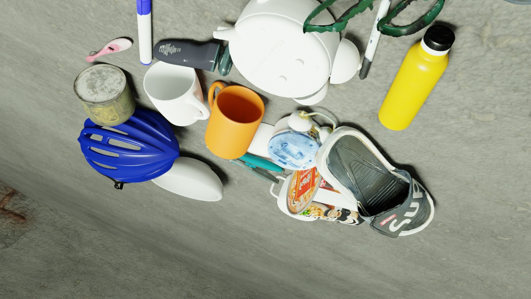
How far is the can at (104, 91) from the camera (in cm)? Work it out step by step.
Endpoints: (89, 66), (122, 123)
True size ≈ 12.0 cm
Size in the image = √((122 − 89)² + (123 − 66)²) = 66 px
Focal length ≈ 380 px
Depth = focal length × true size ÷ size in the image = 380 × 12.0 ÷ 66 = 69.1 cm
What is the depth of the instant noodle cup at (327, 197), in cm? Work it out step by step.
Endpoints: (297, 170), (351, 224)
True size ≈ 13.5 cm
Size in the image = √((351 − 297)² + (224 − 170)²) = 76 px
Depth = focal length × true size ÷ size in the image = 380 × 13.5 ÷ 76 = 67.5 cm
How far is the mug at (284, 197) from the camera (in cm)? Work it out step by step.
Endpoints: (277, 176), (300, 220)
True size ≈ 10.3 cm
Size in the image = √((300 − 277)² + (220 − 176)²) = 50 px
Depth = focal length × true size ÷ size in the image = 380 × 10.3 ÷ 50 = 78.3 cm
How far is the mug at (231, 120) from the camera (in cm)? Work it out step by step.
Endpoints: (233, 85), (233, 159)
True size ≈ 12.0 cm
Size in the image = 159 − 85 = 74 px
Depth = focal length × true size ÷ size in the image = 380 × 12.0 ÷ 74 = 61.6 cm
